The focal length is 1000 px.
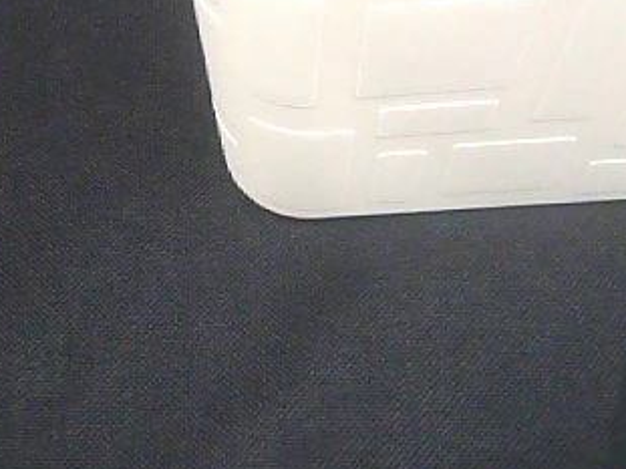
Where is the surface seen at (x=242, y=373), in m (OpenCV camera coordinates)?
(-0.025, 0.049, 0.361)

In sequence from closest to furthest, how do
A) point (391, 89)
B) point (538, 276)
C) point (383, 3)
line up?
point (383, 3) < point (391, 89) < point (538, 276)

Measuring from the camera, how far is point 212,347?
365 mm

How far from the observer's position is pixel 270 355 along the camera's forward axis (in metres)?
0.365

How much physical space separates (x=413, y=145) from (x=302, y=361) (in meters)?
0.087

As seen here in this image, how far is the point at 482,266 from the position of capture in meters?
0.388

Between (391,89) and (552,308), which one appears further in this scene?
(552,308)

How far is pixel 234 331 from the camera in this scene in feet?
1.210

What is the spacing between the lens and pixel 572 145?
1.172 ft

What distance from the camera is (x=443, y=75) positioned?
30.6cm

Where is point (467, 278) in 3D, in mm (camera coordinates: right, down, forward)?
(58, 16, 385)

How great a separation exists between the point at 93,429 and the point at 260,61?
0.143m

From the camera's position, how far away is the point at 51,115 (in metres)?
0.413

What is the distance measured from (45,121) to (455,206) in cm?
17.1

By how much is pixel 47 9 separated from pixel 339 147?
17.8 cm

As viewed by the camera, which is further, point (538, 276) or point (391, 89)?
point (538, 276)

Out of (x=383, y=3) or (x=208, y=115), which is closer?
(x=383, y=3)

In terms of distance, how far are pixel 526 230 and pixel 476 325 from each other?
0.046m

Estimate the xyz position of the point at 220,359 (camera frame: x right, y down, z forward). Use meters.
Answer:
(-0.033, 0.045, 0.363)

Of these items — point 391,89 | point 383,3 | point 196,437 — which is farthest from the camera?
point 196,437

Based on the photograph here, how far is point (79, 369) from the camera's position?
0.358m

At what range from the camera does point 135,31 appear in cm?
43.8
